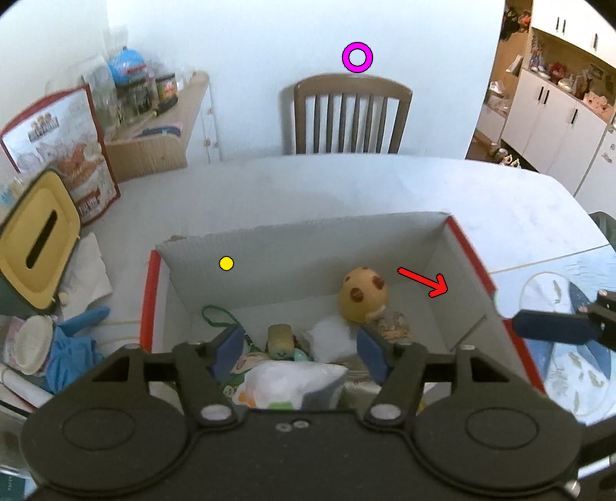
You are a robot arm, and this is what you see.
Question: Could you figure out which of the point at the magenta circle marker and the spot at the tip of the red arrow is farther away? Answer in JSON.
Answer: {"answer": "point at the magenta circle marker"}

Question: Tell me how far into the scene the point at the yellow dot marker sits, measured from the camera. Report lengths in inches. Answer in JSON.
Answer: {"answer_in": 9.7}

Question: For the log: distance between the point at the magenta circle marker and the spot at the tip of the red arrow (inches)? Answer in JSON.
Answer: {"answer_in": 38.7}

